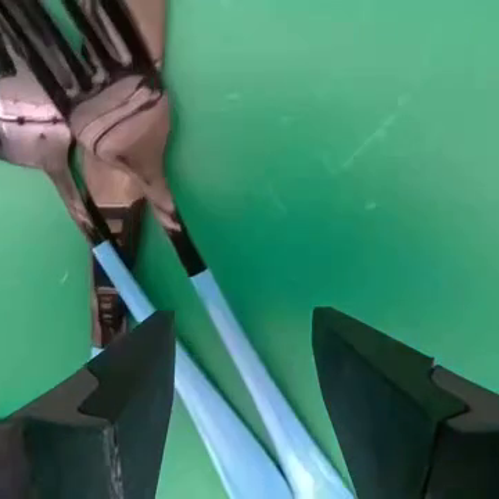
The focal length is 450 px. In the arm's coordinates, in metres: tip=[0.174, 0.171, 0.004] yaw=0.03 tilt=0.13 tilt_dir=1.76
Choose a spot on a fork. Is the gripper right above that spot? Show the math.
Fork: at (117, 104)
Going straight down, the gripper lands at: (242, 325)
Offset right in the picture ≈ -0.028 m
Offset up in the picture ≈ 0.053 m
Picture right, in the arm's axes = (cos(yaw), sin(yaw)) = (cos(0.03), sin(0.03)) = (1.000, 0.030)
Picture up, in the arm's axes = (-sin(yaw), cos(yaw)) = (-0.030, 1.000)
Move = offset right · picture right + offset up · picture up = -0.028 · (1.000, 0.030) + 0.053 · (-0.030, 1.000) = (-0.030, 0.052) m
Target = tip + move = (0.174, 0.171) + (-0.030, 0.052) = (0.144, 0.223) m
Distance to move = √((-0.030)² + 0.052²) = 0.060 m
Lined up (within 0.02 m)? 0.060 ≥ 0.02, so no
